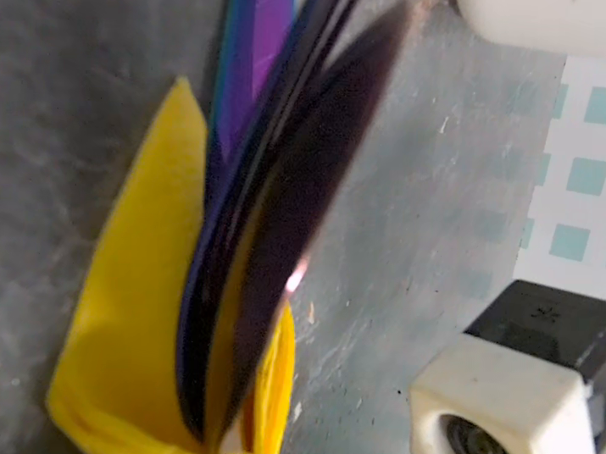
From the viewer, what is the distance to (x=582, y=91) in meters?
0.573

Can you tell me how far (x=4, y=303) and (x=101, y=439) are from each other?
22 millimetres

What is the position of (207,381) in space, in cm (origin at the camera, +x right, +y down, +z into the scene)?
(-1.4, 2.1, 7.8)

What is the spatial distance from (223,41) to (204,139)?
0.014m

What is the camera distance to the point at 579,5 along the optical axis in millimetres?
153

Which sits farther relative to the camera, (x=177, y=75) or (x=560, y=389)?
(x=560, y=389)

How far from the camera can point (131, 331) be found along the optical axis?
74mm

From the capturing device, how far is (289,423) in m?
0.137

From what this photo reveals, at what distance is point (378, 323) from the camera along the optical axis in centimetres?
18.7

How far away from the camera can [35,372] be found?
6.4cm

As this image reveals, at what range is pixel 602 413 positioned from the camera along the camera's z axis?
0.130 meters

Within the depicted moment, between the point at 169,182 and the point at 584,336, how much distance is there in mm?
100

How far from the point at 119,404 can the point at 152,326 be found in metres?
0.011

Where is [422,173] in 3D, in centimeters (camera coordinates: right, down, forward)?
(3.8, -1.5, 19.6)

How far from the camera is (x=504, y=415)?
0.116m

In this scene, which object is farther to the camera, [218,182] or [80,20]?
[218,182]

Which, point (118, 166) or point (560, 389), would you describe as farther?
point (560, 389)

